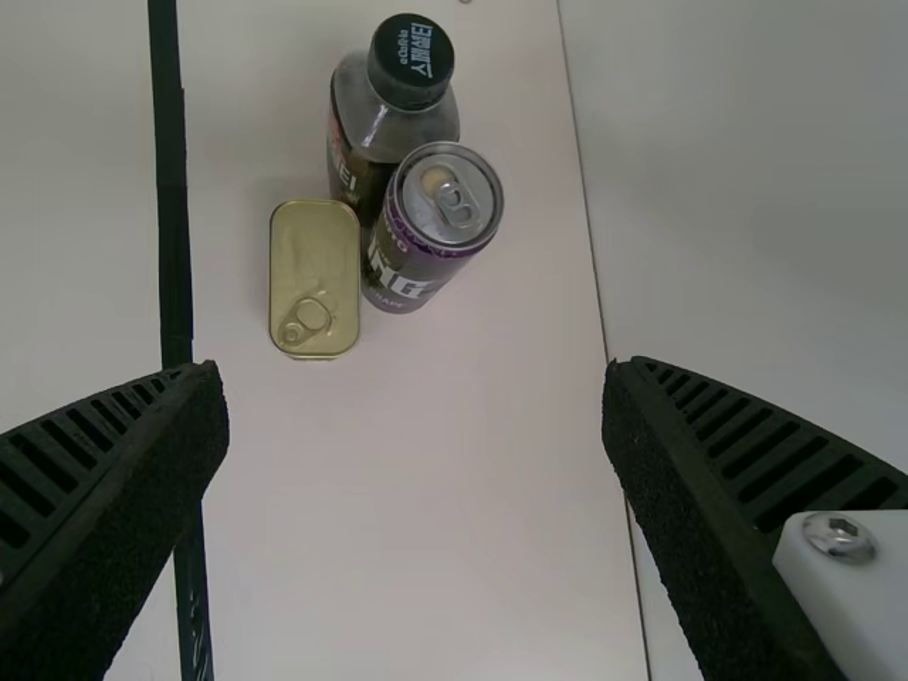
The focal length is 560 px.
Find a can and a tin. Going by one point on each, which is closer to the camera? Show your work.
Can: pixel (440, 219), depth ≈ 26.3 cm
Tin: pixel (314, 291), depth ≈ 34.4 cm
Depths: 26.3 < 34.4
Closer to the camera: can
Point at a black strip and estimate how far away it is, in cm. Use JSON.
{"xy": [175, 266], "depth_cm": 36.8}
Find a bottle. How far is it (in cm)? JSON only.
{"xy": [392, 98], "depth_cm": 26.4}
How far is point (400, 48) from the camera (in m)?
0.253
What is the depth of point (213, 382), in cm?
10.9
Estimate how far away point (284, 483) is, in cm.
36.6
